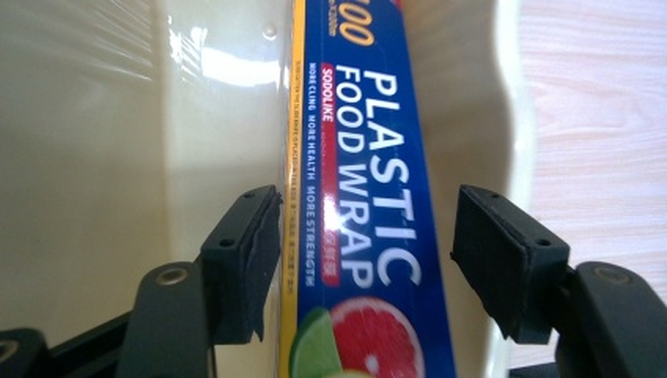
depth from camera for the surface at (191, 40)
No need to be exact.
~22 cm
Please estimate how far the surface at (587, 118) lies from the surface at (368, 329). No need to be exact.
~31 cm
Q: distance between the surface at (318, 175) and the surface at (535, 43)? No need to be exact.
~26 cm
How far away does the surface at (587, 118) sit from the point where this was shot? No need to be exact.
~29 cm
